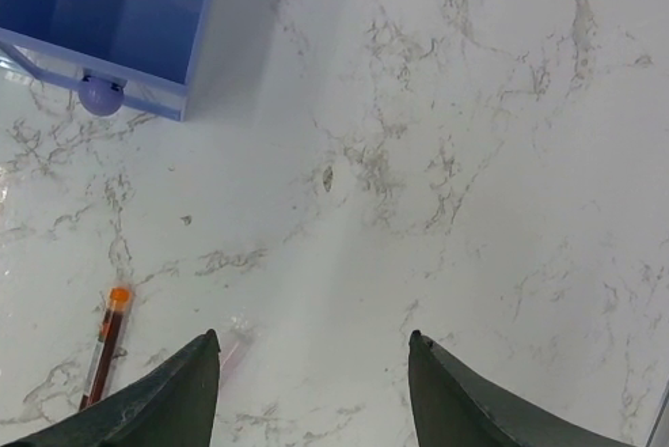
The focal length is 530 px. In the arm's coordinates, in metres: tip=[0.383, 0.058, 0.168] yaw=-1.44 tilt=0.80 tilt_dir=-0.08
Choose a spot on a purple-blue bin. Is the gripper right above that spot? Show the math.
Purple-blue bin: at (102, 22)
Where the gripper would land: (256, 288)
Offset right in the image ~ -0.076 m
Offset up in the image ~ 0.136 m
Image right, in the arm's axes = (cos(yaw), sin(yaw)) = (cos(-1.44), sin(-1.44)) = (0.130, -0.991)
Image up, in the arm's axes = (-sin(yaw), cos(yaw)) = (0.991, 0.130)
Move = offset right * image right + offset up * image up = -0.076 * (0.130, -0.991) + 0.136 * (0.991, 0.130) = (0.125, 0.093) m
New position = tip + move = (0.383, 0.058) + (0.125, 0.093) = (0.508, 0.151) m
Length of the move = sqrt(0.125**2 + 0.093**2) = 0.156 m
Lined up (within 0.02 m)? 0.156 >= 0.02, so no
